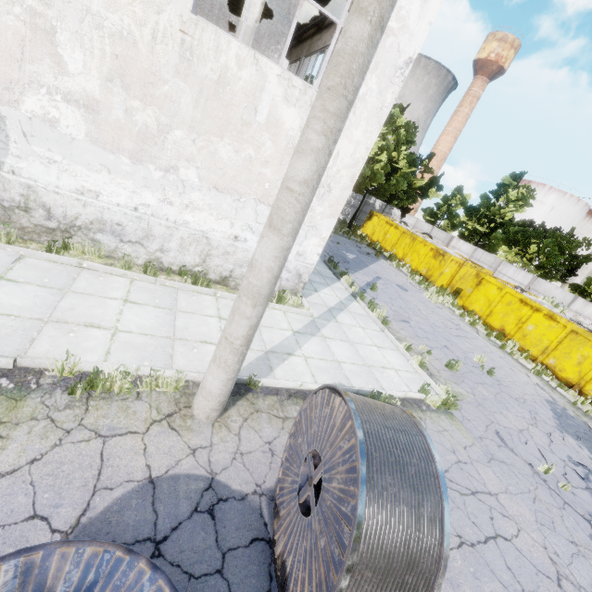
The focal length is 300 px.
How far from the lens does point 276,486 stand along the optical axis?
4.00 metres

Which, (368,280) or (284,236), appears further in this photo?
(368,280)

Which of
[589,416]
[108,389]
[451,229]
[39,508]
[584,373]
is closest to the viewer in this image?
[39,508]

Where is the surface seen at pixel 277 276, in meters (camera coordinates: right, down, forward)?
(-0.23, -0.24, 3.65)

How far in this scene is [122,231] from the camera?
7072 millimetres

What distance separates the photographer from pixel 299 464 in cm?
360

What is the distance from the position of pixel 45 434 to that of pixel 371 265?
60.4ft

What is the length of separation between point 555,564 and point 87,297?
31.3ft

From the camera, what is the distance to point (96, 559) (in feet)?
7.18

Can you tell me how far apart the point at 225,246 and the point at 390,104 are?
549cm

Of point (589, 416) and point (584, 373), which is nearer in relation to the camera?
point (589, 416)

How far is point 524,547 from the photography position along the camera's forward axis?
4.99 metres

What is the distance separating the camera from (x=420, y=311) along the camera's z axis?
14.8 metres

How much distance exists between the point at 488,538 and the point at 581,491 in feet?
14.3

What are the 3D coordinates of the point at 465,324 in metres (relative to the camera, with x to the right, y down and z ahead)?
(9.35, 1.59, 16.33)

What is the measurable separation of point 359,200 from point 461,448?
30788 mm

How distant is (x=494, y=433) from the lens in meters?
7.74

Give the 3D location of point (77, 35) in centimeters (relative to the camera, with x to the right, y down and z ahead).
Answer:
(-386, -460, 524)

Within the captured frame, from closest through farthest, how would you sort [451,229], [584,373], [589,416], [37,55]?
[37,55] → [589,416] → [584,373] → [451,229]

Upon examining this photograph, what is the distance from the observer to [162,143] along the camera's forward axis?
21.0 feet

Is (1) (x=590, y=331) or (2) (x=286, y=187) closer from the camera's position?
(2) (x=286, y=187)

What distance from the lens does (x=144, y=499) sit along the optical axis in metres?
3.37

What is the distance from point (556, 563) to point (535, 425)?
5.18m
